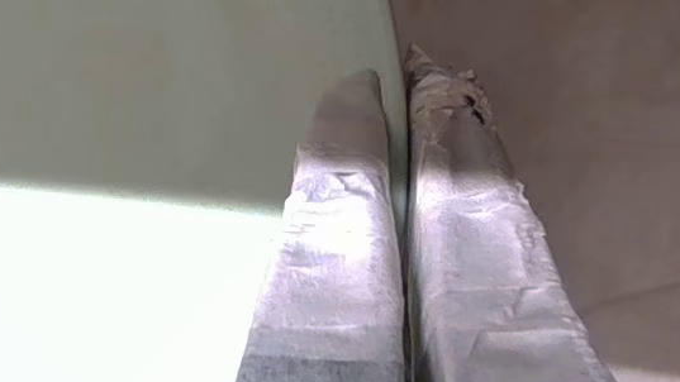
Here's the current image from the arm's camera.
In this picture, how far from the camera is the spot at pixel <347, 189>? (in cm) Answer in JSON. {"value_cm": 10.9}
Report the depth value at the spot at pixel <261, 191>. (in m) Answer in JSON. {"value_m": 0.159}
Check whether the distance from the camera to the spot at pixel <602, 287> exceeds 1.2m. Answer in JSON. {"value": false}
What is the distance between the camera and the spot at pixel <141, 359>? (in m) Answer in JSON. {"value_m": 0.172}
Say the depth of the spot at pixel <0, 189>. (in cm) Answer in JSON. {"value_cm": 18.0}
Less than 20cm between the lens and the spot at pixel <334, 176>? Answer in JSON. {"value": true}
